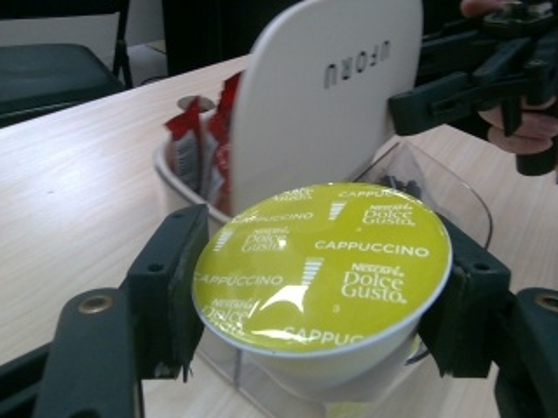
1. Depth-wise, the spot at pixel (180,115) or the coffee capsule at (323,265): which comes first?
the coffee capsule at (323,265)
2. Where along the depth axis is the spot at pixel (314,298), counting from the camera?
around 6.8 centimetres
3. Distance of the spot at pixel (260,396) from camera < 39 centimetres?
yes
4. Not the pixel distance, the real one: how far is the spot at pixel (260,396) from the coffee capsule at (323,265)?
around 19.6 centimetres
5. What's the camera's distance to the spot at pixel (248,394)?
around 23.6 centimetres
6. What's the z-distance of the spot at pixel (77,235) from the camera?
around 30.9 centimetres
